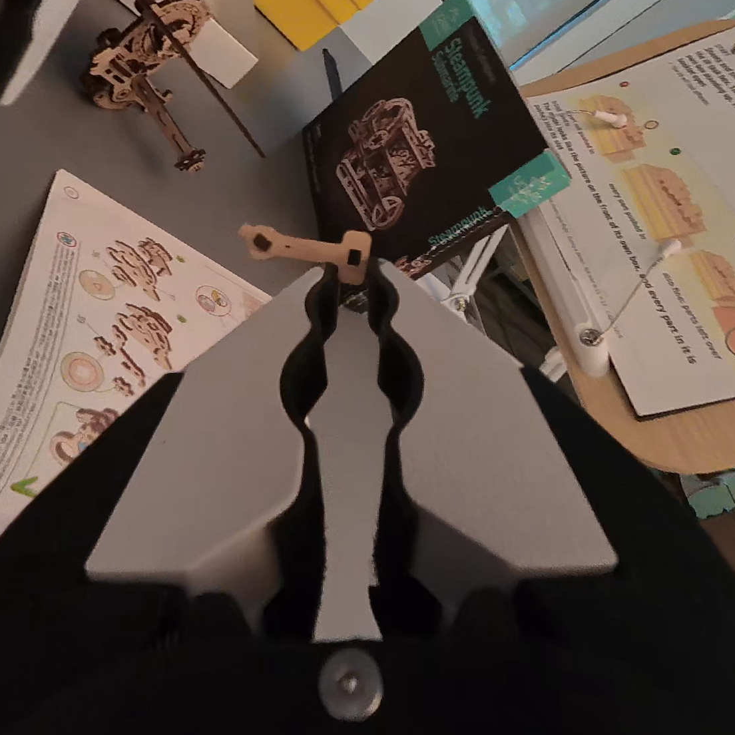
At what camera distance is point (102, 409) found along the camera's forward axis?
18.6 cm

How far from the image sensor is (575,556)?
0.069 m

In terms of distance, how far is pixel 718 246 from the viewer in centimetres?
32.2

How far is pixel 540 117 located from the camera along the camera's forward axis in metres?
0.408

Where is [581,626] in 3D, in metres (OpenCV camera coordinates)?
(0.023, 0.027, 0.062)

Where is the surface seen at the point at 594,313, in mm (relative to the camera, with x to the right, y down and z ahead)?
(136, -37, 323)

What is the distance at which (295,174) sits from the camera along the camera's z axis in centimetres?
41.4

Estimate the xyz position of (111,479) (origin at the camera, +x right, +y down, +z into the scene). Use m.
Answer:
(-0.036, 0.015, 0.077)

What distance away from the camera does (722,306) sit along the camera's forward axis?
0.307 metres

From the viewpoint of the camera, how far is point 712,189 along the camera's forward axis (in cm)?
34.0

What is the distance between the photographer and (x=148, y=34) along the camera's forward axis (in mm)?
248

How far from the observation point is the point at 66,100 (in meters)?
0.249
